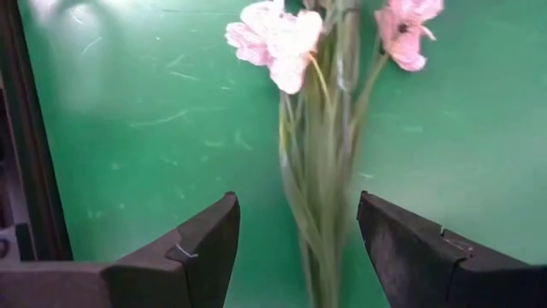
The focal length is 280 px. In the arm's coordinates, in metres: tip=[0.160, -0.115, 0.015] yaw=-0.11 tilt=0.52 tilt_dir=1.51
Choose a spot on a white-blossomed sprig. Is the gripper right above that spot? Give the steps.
White-blossomed sprig: at (320, 171)
Where the gripper would land: (298, 204)
Gap right in the image ≈ 0.011 m
Gap up in the image ≈ 0.015 m
Image right, in the arm's axes = (cos(yaw), sin(yaw)) = (cos(-0.11), sin(-0.11)) = (0.994, -0.110)
Image up, in the arm's axes = (-sin(yaw), cos(yaw)) = (0.110, 0.994)
Move = gap right · image right + gap up · image up = 0.011 · (0.994, -0.110) + 0.015 · (0.110, 0.994) = (0.013, 0.014) m
Goal = tip + move = (0.160, -0.115) + (0.013, 0.014) = (0.173, -0.101) m
Distance to move = √(0.013² + 0.014²) = 0.019 m
Lined up (within 0.02 m)? 0.019 < 0.02, so yes
